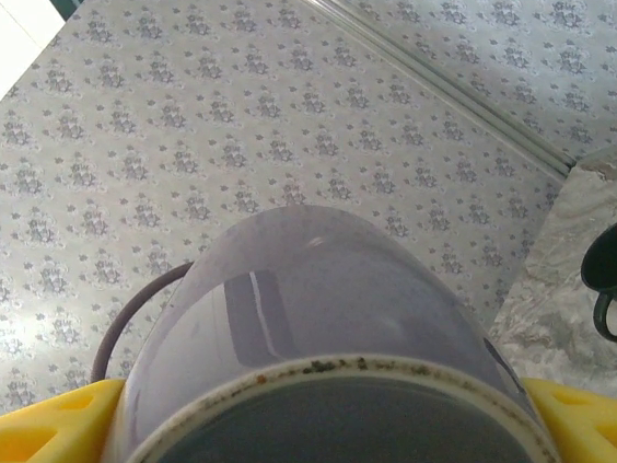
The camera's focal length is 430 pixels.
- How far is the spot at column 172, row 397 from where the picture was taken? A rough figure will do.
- 6 cm
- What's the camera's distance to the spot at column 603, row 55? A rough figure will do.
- 62 cm
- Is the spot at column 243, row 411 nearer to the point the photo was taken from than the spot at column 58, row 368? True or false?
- true
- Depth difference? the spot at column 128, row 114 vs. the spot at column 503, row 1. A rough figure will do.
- 13 cm
